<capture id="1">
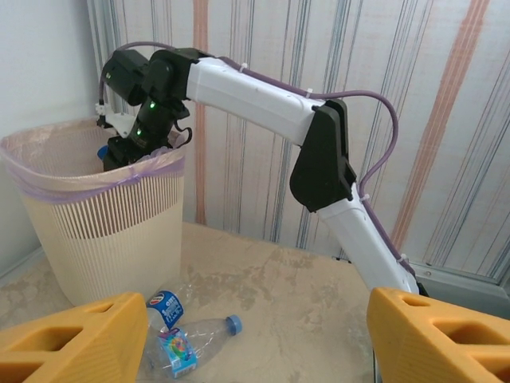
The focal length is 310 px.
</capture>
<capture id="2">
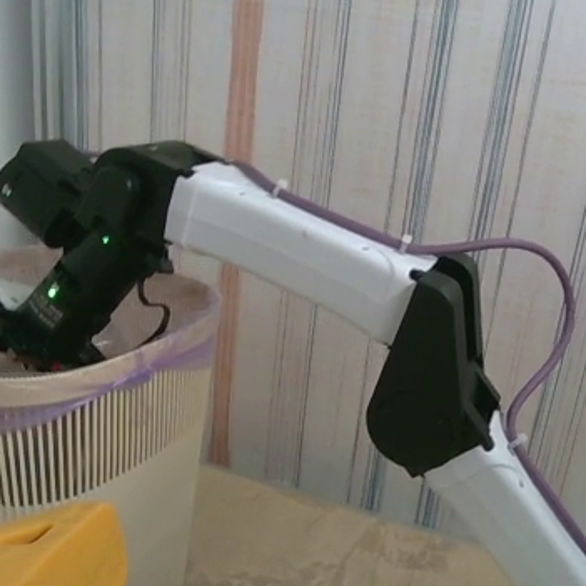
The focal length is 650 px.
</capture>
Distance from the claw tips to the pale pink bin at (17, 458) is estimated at 42.1 cm.
